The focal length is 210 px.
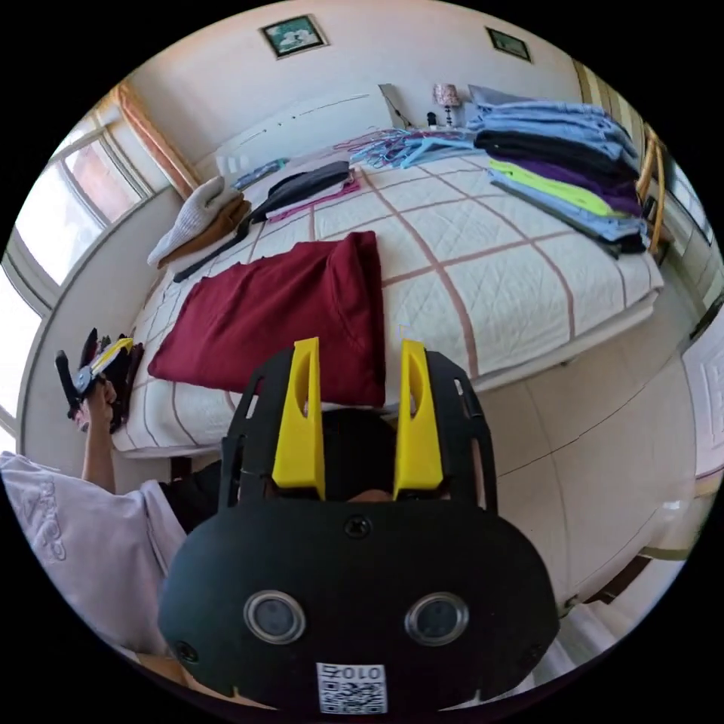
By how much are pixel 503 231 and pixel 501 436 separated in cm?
68.6

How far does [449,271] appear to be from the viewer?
276 mm

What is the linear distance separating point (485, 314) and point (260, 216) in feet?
2.271

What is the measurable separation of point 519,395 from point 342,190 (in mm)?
969

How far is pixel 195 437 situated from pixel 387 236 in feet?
1.895

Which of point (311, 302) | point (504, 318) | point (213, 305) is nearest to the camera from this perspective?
point (504, 318)

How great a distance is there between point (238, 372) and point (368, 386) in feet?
0.654

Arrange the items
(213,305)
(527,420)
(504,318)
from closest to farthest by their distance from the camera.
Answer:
(504,318) < (213,305) < (527,420)

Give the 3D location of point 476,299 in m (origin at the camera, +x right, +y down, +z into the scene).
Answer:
(0.154, -0.096, 0.253)

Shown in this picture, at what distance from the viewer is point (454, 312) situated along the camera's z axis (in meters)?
0.258

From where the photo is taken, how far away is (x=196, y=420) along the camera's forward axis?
0.343 meters

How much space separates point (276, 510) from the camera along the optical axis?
0.046 m

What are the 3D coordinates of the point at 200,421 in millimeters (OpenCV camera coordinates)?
(-324, 101, 341)

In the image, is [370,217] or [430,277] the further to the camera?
[370,217]

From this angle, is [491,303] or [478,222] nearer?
[491,303]

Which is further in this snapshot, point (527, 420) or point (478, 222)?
point (527, 420)

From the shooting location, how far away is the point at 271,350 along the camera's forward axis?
11.28 inches

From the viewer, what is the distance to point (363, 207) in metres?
0.432

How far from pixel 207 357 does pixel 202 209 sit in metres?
0.555

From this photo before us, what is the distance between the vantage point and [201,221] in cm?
45.6

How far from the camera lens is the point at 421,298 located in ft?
0.900

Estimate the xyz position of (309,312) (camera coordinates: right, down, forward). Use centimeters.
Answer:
(-7.7, -8.3, 29.1)

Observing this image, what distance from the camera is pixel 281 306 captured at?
0.301 meters
